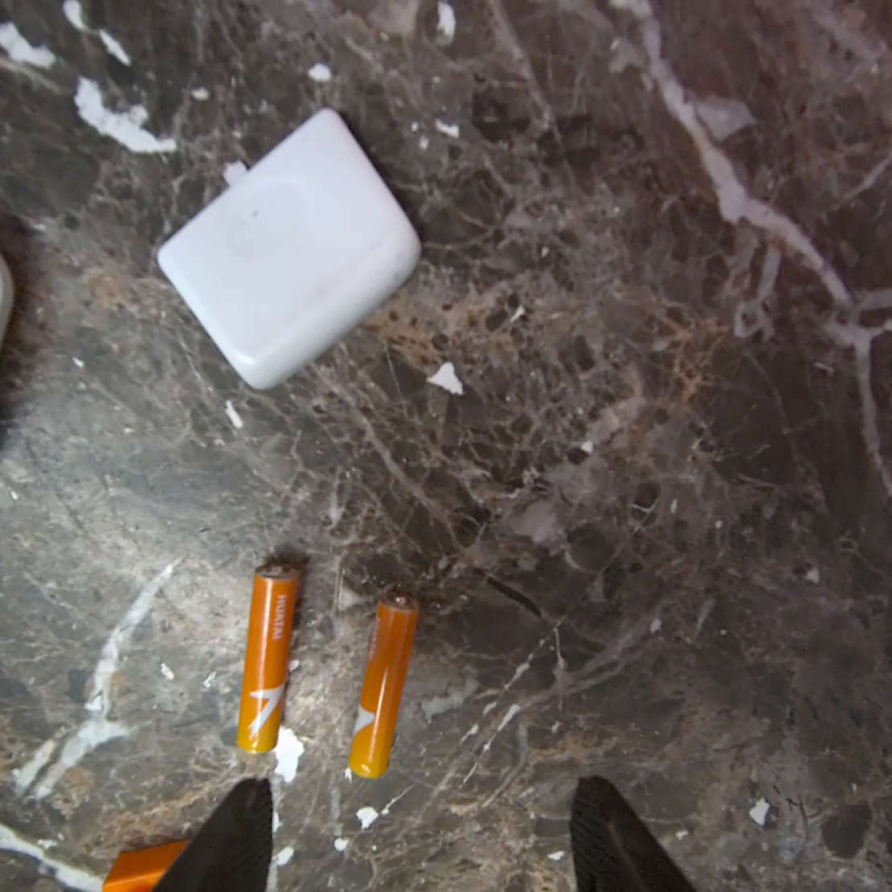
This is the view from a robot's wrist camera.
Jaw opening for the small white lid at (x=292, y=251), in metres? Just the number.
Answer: 0.049
